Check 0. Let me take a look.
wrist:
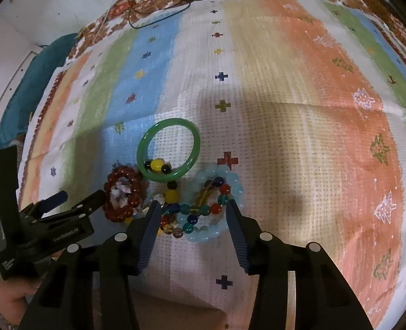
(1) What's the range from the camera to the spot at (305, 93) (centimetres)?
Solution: 15.3 cm
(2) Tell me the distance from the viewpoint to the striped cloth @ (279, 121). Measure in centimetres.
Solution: 15.2 cm
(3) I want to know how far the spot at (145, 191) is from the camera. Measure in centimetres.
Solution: 17.4 cm
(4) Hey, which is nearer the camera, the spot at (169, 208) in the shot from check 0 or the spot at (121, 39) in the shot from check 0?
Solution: the spot at (169, 208) in the shot from check 0
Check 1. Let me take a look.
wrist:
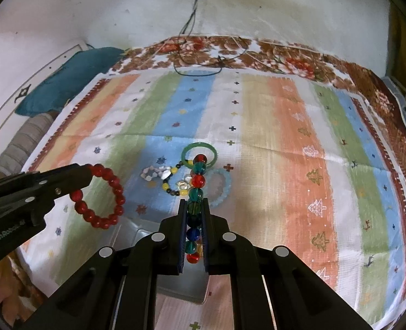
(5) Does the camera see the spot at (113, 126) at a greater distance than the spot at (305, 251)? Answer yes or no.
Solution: yes
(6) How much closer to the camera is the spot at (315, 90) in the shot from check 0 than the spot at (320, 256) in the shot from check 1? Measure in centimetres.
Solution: 5.3 cm
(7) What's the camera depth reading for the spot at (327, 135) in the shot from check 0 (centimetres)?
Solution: 13.4 cm
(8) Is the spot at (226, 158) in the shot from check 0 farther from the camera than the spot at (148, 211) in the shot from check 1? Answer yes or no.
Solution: no
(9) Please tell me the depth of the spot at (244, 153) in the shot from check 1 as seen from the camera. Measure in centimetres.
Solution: 34.2 cm
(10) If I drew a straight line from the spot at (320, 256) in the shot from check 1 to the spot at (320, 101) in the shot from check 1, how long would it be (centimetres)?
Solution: 50.4 cm
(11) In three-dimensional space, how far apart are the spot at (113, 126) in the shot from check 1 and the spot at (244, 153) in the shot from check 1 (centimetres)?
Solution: 37.3 cm
